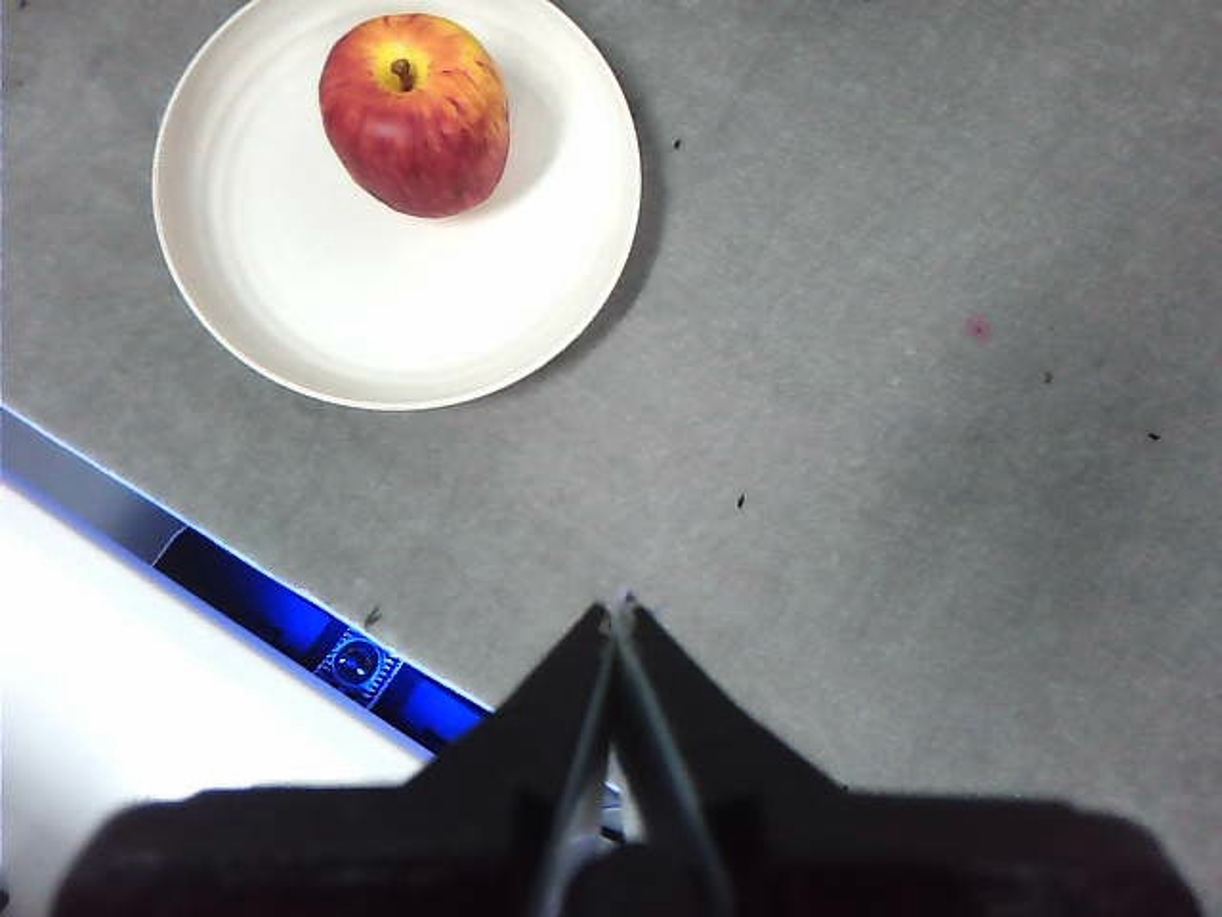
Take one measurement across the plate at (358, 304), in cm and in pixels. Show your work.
True size ≈ 20.0 cm
Edges: (153, 204), (638, 204)
Size in pixels = 638 − 153 = 485 px
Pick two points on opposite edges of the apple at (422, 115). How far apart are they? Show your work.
True size ≈ 6.8 cm
Edges: (323, 115), (506, 115)
Size in pixels = 506 − 323 = 183 px
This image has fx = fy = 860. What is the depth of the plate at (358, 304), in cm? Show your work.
Distance = focal length × true size ÷ size in pixels = 860 × 20.0 ÷ 485 = 35.5 cm
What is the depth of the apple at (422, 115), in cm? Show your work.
Distance = focal length × true size ÷ size in pixels = 860 × 6.8 ÷ 183 = 32.0 cm
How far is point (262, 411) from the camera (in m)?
0.368
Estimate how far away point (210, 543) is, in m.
0.359
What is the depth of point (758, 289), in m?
0.385
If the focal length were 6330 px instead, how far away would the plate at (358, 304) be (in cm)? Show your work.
Distance = focal length × true size ÷ size in pixels = 6330 × 20.0 ÷ 485 = 261.0 cm
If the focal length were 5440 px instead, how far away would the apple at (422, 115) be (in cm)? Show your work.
Distance = focal length × true size ÷ size in pixels = 5440 × 6.8 ÷ 183 = 202.1 cm
